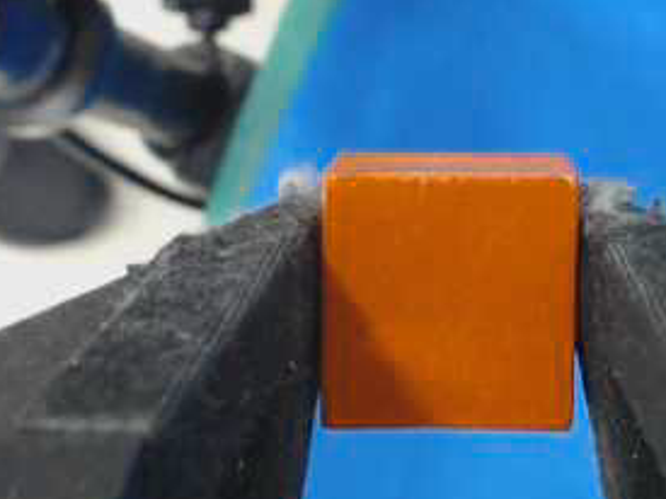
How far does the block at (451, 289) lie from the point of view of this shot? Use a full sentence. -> From where the picture was taken, the block at (451, 289) is about 13.8 cm away.
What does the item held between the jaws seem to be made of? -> It seems to be made of painted wood or plastic.
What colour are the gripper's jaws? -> The jaws are dark grey or black.
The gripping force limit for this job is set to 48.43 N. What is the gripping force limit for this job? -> 48.43 N
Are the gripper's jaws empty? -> No, they aren't.
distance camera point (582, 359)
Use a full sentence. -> From the viewpoint of this photo, point (582, 359) is 14.5 cm away.
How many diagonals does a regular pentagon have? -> A regular pentagon has five diagonals.
